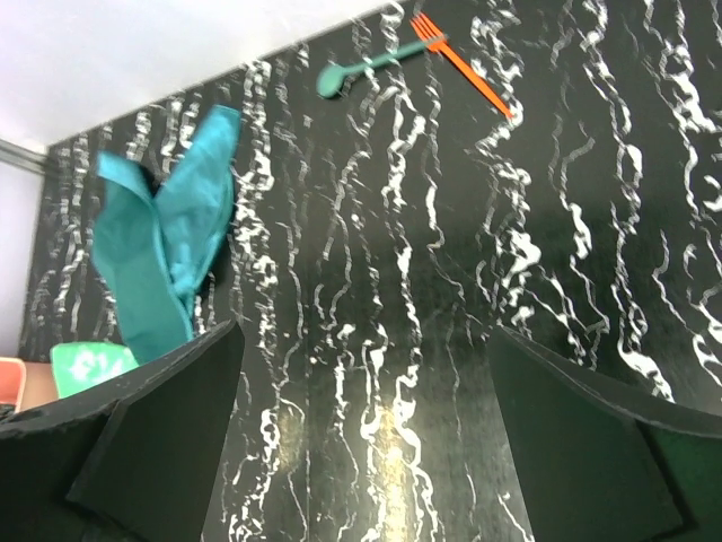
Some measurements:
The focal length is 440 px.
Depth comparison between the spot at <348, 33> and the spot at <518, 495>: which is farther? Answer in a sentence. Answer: The spot at <348, 33> is the farther one.
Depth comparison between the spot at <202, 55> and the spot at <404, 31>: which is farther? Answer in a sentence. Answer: The spot at <202, 55> is the farther one.
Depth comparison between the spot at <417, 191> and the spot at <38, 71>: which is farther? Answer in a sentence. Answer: The spot at <38, 71> is the farther one.
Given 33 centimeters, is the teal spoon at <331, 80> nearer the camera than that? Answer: no
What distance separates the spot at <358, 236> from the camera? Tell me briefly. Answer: Somewhere near 51.7 centimeters.
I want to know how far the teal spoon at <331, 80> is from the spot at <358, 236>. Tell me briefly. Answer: About 21.9 centimeters, straight-line.
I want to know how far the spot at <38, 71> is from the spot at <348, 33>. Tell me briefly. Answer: Close to 46.8 centimeters.
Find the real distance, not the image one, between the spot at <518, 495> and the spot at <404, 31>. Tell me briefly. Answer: Best guess: 53.4 centimeters.
